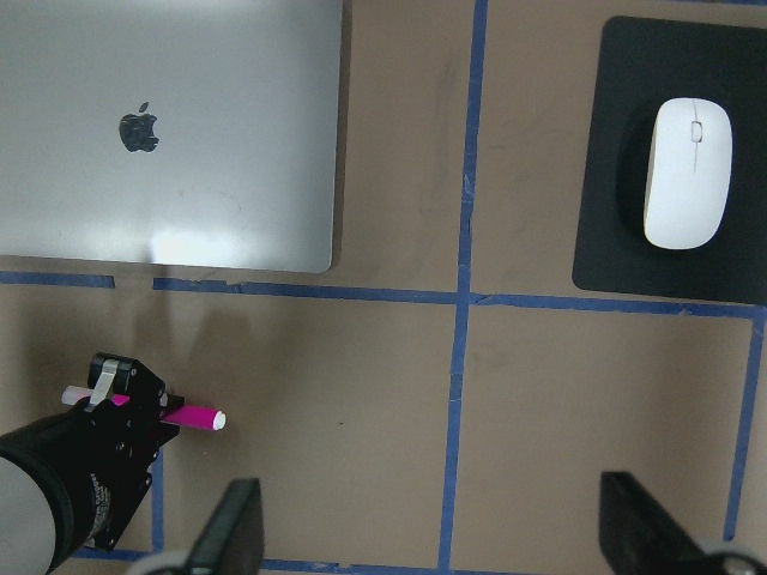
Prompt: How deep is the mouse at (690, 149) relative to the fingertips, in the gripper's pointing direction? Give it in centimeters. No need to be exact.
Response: about 26 cm

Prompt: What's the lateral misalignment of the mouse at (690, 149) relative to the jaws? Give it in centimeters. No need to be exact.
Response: right 21 cm

